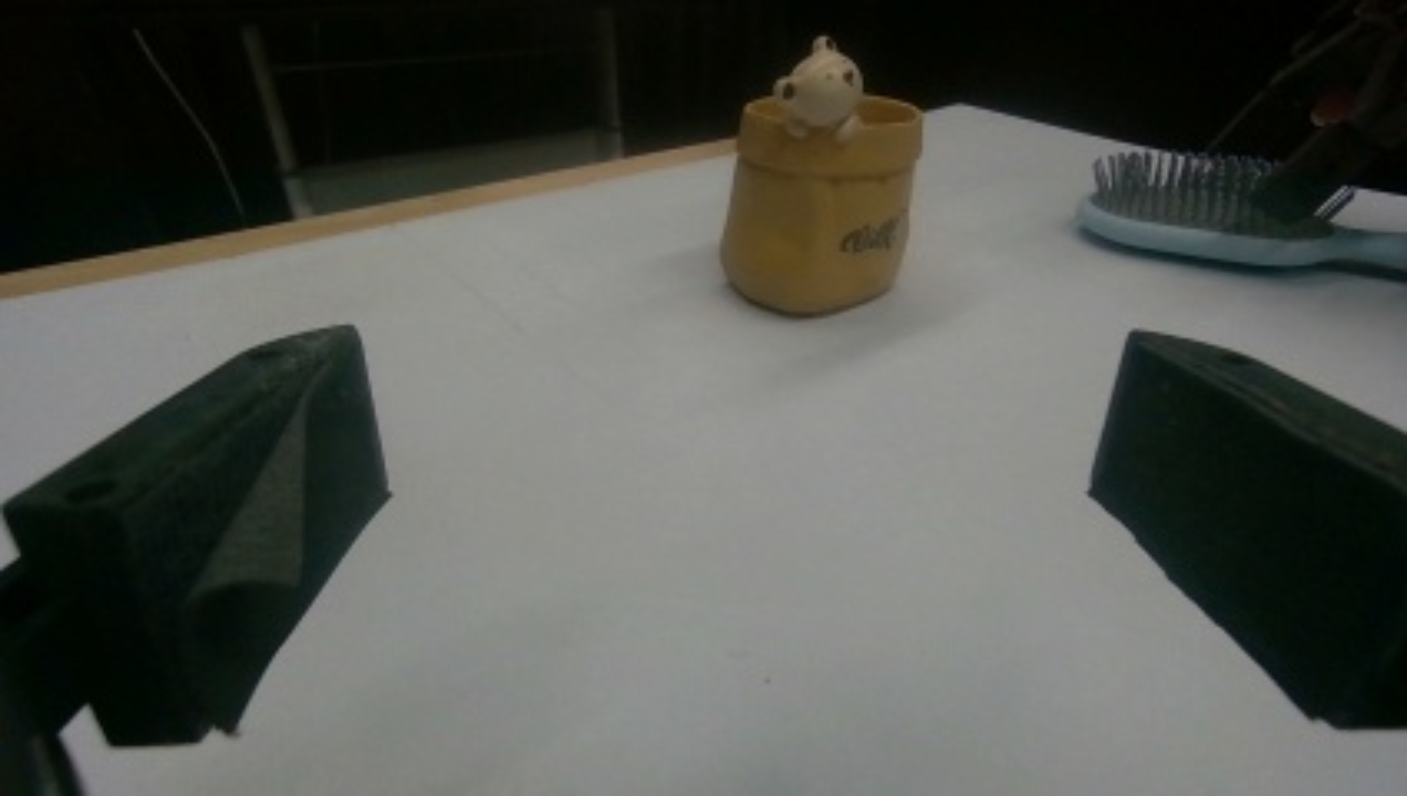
Prompt: Between the pot at (817, 203) and the hairbrush at (1219, 213), which is further from where the shot was taken?
Response: the hairbrush

Prompt: Quick check: width of the pot at (817, 203) (millimetres)?
Response: about 75 millimeters

